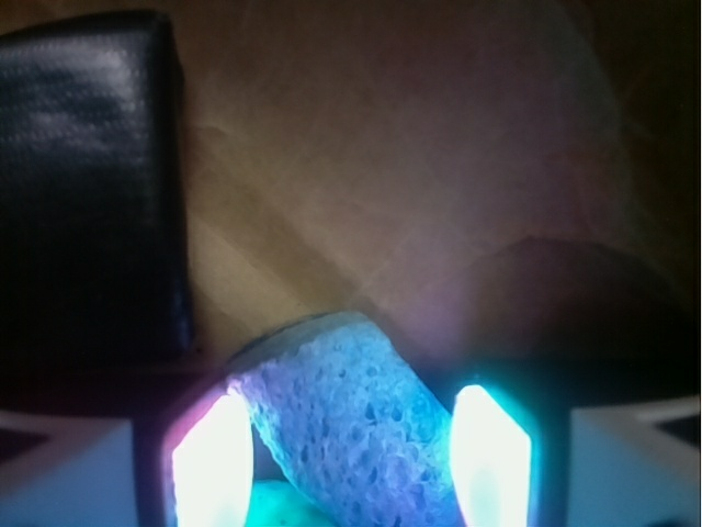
The spot at [547, 323] lies at roughly 7.8 cm from the camera.
The range from the camera to the spot at [411, 331] is 7.7 cm.
Measured in 3D, the distance from the spot at [487, 197] to the spot at [547, 323] is 3.1 cm.
The spot at [441, 278] has a depth from the camera of 7.6 cm.
The range from the camera to the spot at [366, 199] is 7.3 cm.
From the look of it, the spot at [231, 62] is 6.7 cm from the camera.
The real-world distance between the spot at [246, 78] and the spot at [411, 331] is approximately 6.1 cm.
The estimated distance from the spot at [231, 62] to the spot at [441, 278] is 6.0 cm.
